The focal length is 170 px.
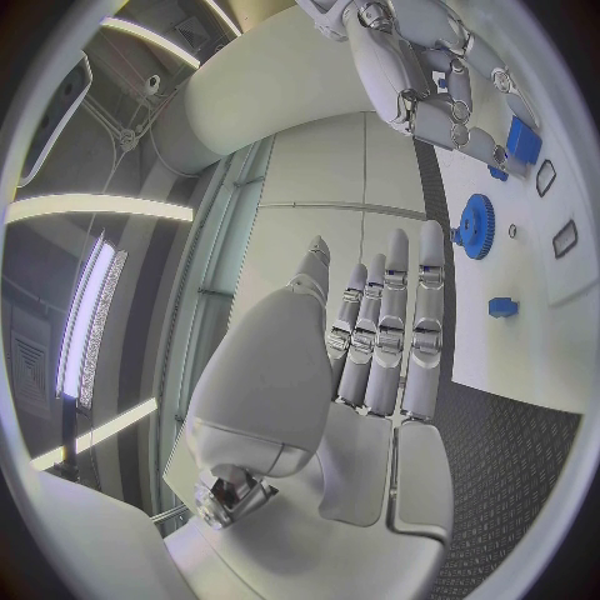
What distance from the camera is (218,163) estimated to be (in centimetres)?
171.4

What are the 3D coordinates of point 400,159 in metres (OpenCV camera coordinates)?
(0.726, -0.858, 0.953)

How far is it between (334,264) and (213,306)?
1.513m

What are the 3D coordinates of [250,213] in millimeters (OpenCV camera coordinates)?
(-614, -851, 1816)

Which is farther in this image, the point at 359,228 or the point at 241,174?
the point at 241,174

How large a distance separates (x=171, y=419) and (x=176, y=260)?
160.0cm

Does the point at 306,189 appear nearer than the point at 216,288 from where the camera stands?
Yes

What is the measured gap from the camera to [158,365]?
141.2 centimetres

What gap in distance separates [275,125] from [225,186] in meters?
1.086

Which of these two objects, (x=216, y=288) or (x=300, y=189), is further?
(x=216, y=288)

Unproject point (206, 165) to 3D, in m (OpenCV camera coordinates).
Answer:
(-1.120, -1.290, 1.532)

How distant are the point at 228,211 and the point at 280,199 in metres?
1.150

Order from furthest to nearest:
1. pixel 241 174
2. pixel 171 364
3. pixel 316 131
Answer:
pixel 241 174, pixel 171 364, pixel 316 131

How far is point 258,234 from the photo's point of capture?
1.227 metres

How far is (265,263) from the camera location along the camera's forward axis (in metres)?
1.163

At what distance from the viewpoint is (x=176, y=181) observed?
1.604 metres

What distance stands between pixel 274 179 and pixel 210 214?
1053 millimetres

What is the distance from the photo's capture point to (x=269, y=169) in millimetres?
1306

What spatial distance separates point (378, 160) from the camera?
1.007m

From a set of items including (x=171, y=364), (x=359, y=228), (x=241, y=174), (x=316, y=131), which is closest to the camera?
(x=359, y=228)

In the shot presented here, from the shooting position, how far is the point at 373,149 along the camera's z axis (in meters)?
1.033

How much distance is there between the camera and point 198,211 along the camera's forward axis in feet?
5.333

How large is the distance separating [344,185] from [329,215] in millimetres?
229
